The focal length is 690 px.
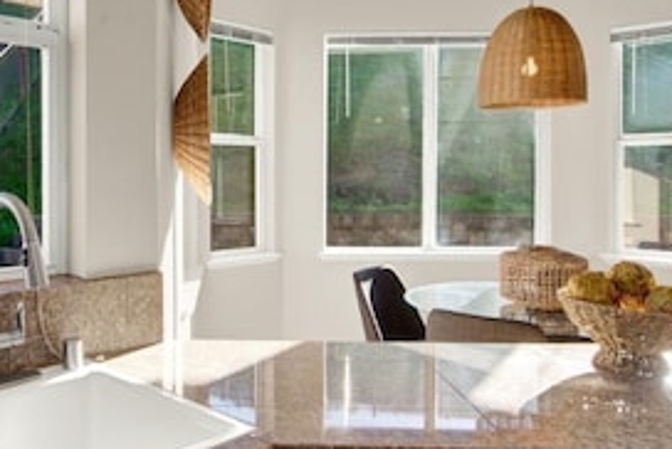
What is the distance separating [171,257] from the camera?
1.96 metres

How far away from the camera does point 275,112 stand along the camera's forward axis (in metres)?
4.45

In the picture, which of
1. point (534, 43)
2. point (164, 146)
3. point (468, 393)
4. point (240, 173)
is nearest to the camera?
point (468, 393)

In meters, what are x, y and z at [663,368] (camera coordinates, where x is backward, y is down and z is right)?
(-1.61, 0.29, 0.65)

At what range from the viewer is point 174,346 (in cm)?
160

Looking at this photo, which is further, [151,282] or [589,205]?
[589,205]

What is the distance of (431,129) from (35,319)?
371 cm

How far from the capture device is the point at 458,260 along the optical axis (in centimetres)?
477

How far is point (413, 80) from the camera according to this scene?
4.69 meters

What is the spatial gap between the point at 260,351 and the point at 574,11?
3.88 metres

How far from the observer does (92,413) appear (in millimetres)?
1276

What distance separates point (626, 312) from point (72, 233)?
118cm

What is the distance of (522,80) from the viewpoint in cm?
304

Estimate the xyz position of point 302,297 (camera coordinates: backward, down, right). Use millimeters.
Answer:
(-4603, 467, -256)

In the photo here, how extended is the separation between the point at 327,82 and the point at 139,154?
10.1 feet

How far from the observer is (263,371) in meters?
1.47

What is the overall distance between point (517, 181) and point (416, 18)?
126 centimetres

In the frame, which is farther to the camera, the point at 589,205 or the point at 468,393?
the point at 589,205

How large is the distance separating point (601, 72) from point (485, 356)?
139 inches

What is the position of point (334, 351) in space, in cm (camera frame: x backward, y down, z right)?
(-168, 30, -2)

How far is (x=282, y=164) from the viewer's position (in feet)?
14.8

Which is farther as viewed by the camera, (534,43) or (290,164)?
(290,164)

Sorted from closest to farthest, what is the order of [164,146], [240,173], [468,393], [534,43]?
[468,393], [164,146], [534,43], [240,173]
